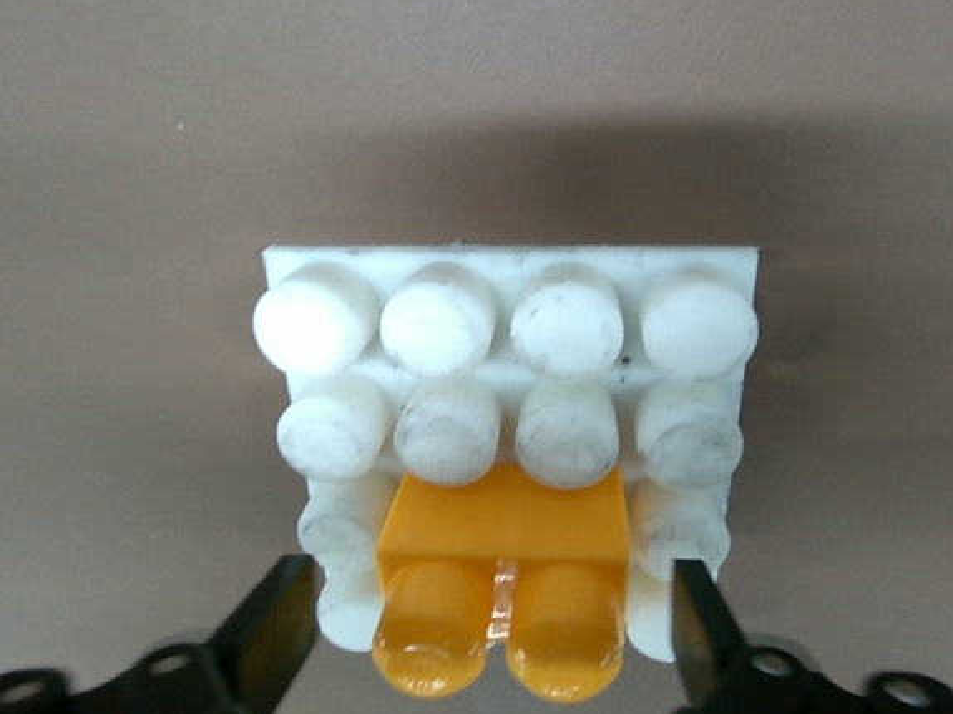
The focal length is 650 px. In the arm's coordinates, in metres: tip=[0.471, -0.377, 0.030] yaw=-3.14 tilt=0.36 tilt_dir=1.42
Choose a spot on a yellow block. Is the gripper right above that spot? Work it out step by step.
Yellow block: at (503, 545)
Where the gripper would land: (496, 575)
Gap right in the picture ≈ 0.003 m
Gap up in the picture ≈ 0.015 m
Picture right, in the arm's axes = (cos(yaw), sin(yaw)) = (cos(-3.14), sin(-3.14)) = (-1.000, -0.002)
Picture up, in the arm's axes = (-sin(yaw), cos(yaw)) = (0.002, -1.000)
Move = gap right × picture right + gap up × picture up = 0.003 × (-1.000, -0.002) + 0.015 × (0.002, -1.000) = (-0.003, -0.015) m
Goal = tip + move = (0.471, -0.377) + (-0.003, -0.015) = (0.468, -0.392) m
Distance to move = √((-0.003)² + (-0.015)²) = 0.015 m
Lined up (within 0.02 m)? 0.015 < 0.02, so yes
